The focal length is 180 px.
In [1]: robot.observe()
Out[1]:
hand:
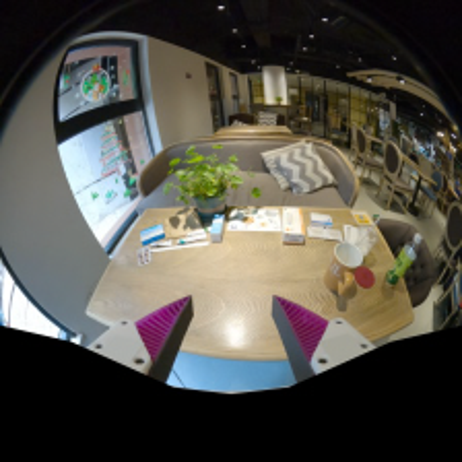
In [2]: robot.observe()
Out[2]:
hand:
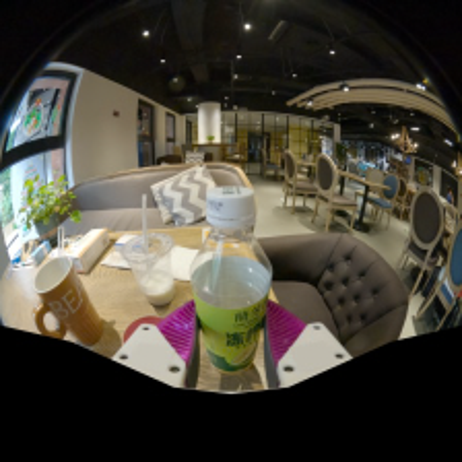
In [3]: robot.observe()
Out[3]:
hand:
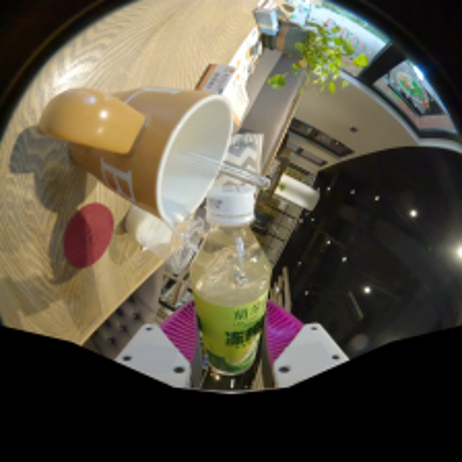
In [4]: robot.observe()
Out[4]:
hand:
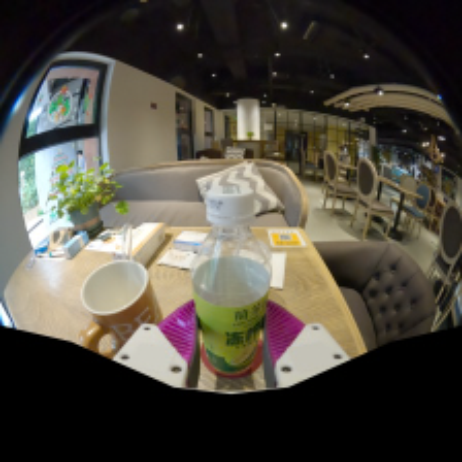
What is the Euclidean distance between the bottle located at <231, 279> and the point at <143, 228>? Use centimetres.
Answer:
~43.5 centimetres.
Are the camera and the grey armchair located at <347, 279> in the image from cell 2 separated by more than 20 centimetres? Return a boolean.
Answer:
True
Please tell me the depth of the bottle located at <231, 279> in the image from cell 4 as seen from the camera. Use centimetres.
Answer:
~9.3 centimetres.
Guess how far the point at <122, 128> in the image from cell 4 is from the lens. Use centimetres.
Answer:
~161.1 centimetres.
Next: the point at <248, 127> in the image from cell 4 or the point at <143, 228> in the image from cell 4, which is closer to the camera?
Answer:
The point at <143, 228> in the image from cell 4.
